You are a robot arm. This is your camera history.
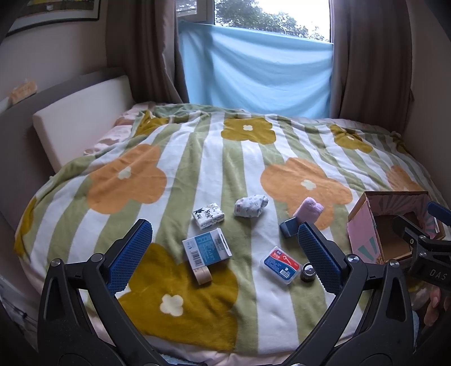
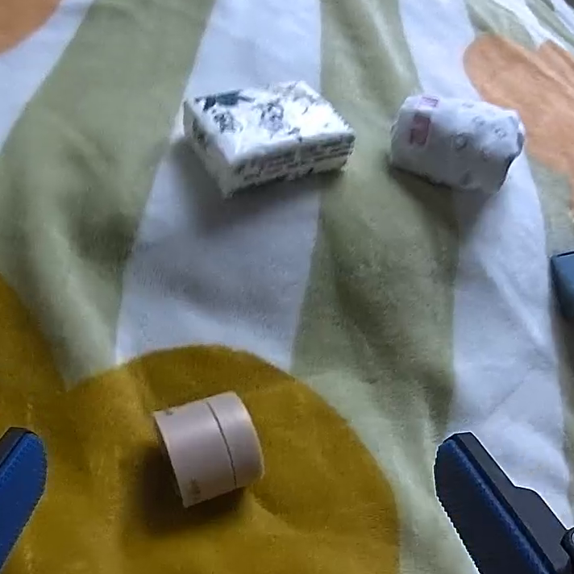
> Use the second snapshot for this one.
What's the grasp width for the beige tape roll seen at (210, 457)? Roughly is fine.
3 cm
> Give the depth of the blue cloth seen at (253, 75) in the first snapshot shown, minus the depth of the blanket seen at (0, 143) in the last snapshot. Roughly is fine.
86 cm
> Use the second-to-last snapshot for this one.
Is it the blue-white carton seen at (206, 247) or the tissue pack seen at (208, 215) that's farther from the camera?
the tissue pack
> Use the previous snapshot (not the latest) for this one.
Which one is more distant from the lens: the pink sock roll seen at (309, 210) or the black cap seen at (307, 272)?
the pink sock roll
